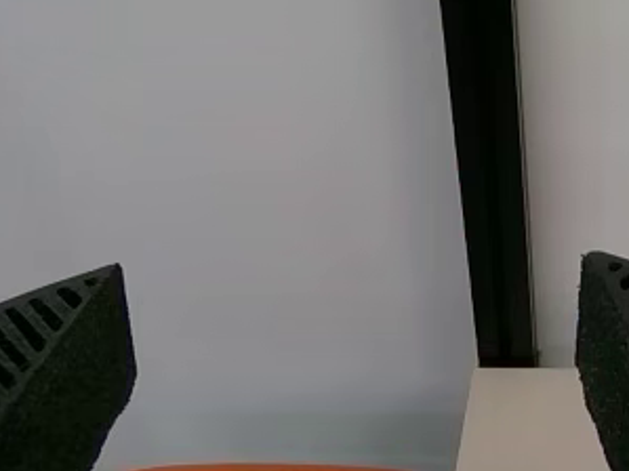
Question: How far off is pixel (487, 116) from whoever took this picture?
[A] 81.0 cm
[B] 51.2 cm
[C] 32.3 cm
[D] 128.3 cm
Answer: B

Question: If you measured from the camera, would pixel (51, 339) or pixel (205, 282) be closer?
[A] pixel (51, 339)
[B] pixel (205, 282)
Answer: A

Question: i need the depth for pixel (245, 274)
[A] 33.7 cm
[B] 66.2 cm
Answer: B

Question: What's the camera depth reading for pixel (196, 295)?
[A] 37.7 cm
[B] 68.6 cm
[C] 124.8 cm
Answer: B

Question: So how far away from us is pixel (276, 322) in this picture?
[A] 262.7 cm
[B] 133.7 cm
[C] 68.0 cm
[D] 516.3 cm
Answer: C

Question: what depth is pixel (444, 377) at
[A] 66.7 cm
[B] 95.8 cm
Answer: A

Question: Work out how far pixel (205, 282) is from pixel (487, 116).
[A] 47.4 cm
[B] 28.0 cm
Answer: B

